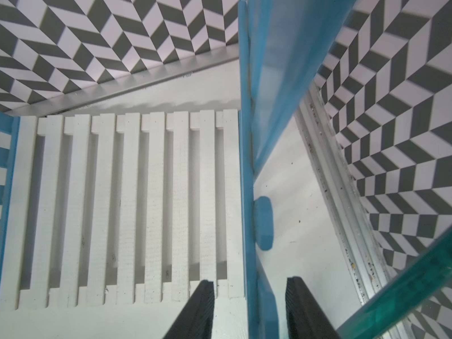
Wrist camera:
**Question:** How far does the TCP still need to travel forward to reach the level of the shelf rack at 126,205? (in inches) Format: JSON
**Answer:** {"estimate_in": 5.2}

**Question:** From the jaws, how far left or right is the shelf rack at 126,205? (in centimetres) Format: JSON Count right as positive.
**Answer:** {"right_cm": -13.3}

